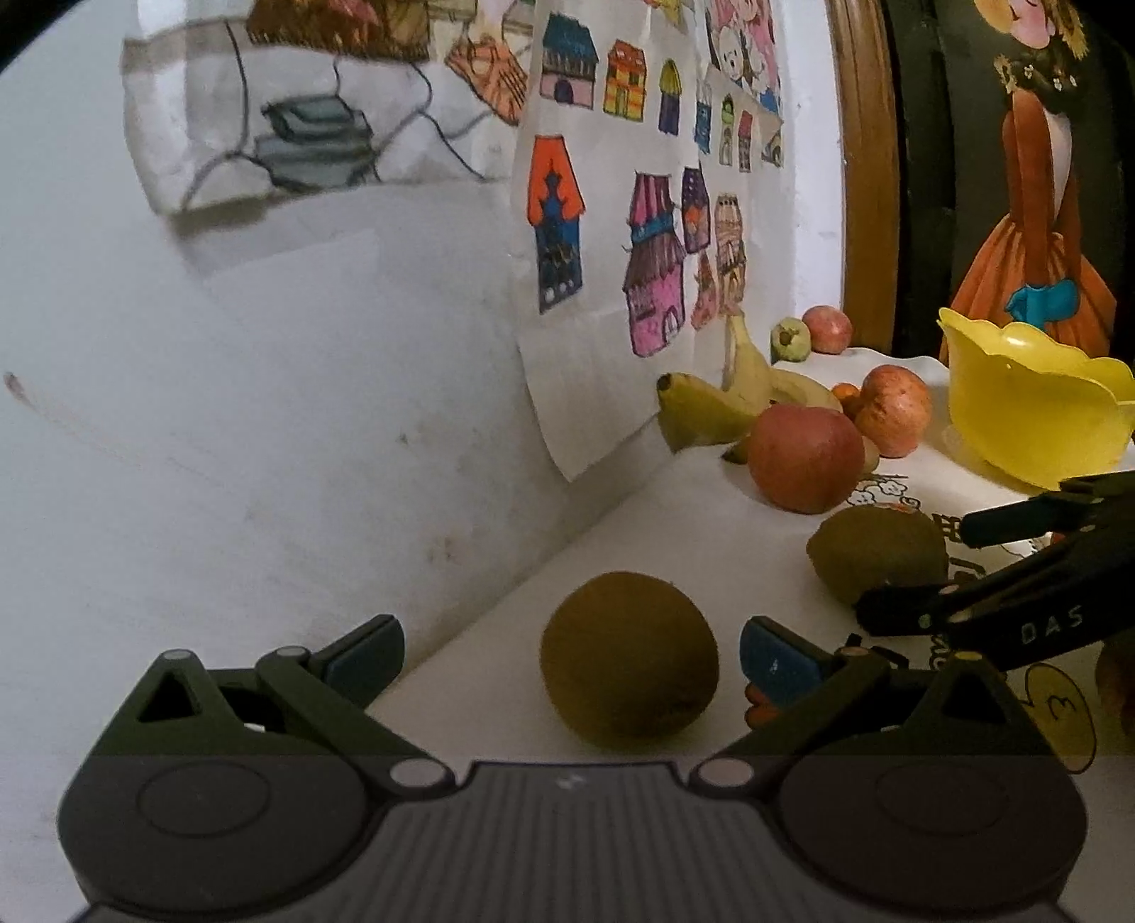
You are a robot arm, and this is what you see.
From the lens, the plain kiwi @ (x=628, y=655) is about 14.5 cm away.
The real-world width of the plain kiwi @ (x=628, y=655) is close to 5.3 cm.
